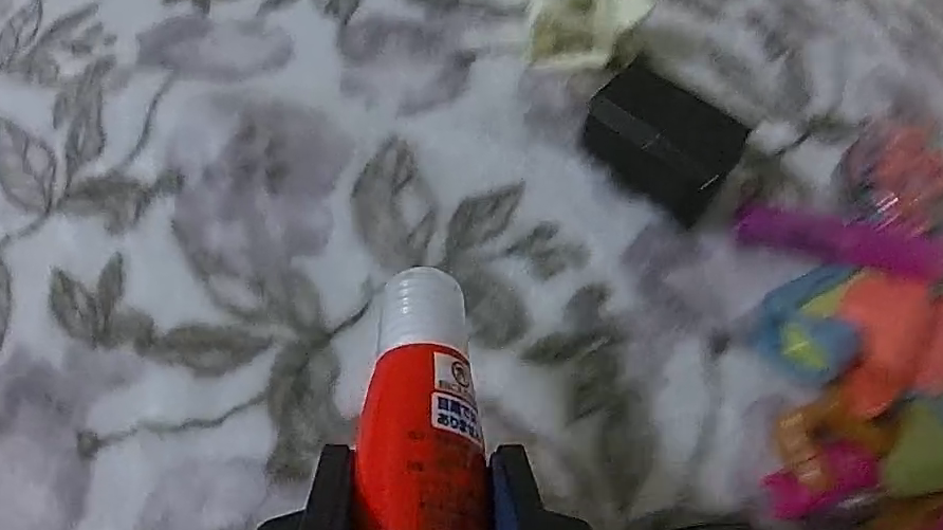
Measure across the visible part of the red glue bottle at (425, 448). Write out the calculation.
Physical size: about 2.2 cm
Endpoints: (356, 448), (483, 448)
Size in pixels = 483 - 356 = 127 px
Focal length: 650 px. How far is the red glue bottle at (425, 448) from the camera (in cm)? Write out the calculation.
Depth = focal length * physical size / size in pixels = 650 * 2.2 / 127 = 11.3 cm
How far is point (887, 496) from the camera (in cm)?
14.3
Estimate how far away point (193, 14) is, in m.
0.254
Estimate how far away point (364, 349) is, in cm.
18.8
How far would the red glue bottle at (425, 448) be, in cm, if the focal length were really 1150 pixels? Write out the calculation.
Depth = focal length * physical size / size in pixels = 1150 * 2.2 / 127 = 19.9 cm
